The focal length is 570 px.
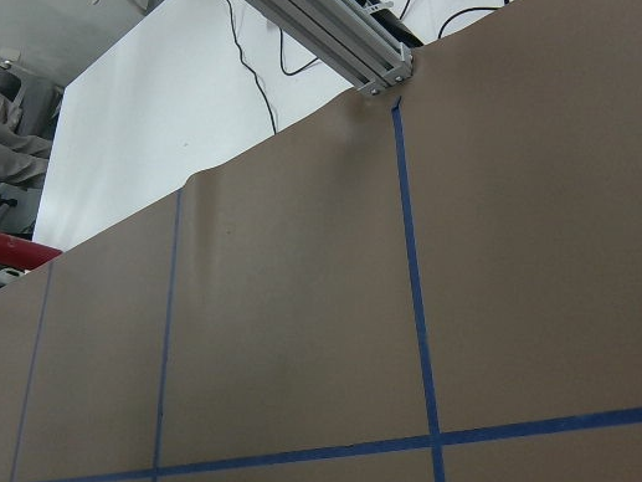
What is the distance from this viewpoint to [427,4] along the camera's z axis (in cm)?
78.9

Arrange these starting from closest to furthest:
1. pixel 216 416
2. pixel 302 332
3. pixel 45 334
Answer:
pixel 302 332
pixel 216 416
pixel 45 334

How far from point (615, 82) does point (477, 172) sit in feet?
0.447

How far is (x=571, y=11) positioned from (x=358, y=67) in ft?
0.703

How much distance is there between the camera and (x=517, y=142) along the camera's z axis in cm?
51.0

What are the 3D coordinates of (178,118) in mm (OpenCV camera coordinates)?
(-293, -252, 1187)

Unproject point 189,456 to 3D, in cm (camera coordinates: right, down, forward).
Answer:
(-15.4, 25.2, 68.8)

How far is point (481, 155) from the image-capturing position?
532 millimetres

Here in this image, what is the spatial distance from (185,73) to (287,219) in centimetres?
66.8

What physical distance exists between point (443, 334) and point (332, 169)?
25.1 cm

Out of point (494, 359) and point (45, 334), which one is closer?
point (494, 359)

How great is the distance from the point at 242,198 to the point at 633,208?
1.591 feet

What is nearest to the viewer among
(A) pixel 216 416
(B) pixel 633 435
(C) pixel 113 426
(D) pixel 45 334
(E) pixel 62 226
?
(B) pixel 633 435

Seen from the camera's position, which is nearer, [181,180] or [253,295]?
[253,295]

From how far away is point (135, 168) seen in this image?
4.078 feet

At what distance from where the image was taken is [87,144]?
57.48 inches

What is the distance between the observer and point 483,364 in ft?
1.548

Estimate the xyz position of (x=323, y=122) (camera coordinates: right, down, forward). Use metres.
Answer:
(0.003, -0.146, 0.702)

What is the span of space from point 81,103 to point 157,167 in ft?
1.817

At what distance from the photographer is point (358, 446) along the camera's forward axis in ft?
1.745

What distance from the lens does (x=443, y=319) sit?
509 millimetres

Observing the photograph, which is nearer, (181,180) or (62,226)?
(181,180)

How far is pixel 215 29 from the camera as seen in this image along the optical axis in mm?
1193
